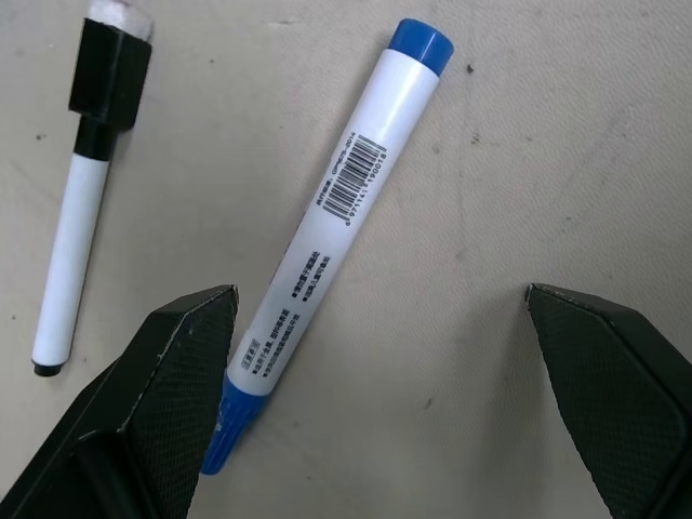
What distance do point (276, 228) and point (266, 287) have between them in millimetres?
17

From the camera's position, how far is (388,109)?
9.4cm

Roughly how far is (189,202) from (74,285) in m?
0.050

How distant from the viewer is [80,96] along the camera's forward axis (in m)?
0.110

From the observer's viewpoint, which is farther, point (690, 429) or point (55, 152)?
point (55, 152)

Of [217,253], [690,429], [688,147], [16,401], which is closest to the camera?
[690,429]

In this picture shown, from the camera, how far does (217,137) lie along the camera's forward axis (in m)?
0.116

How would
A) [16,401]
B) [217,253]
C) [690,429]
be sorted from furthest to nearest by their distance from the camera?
[16,401], [217,253], [690,429]

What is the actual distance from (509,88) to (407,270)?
0.162ft

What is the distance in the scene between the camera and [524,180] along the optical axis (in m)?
0.100

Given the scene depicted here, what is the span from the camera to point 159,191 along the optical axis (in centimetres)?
12.3

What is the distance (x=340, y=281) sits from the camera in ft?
0.376

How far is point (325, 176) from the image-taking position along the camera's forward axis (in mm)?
102

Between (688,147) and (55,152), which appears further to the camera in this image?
(55,152)

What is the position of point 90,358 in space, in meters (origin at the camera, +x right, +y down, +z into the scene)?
(-0.087, 0.033, 0.143)

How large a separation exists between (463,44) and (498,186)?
3.4cm

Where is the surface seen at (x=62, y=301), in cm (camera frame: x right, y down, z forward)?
(-9.1, 1.2, 13.4)

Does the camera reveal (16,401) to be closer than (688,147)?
No

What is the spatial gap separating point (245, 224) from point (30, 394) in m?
0.111

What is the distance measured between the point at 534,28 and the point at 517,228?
1.77 inches

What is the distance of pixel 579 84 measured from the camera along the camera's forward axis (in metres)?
0.094

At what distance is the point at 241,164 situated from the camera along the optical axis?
11.6cm

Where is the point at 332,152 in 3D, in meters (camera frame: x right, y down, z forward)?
(-0.004, -0.028, 0.109)
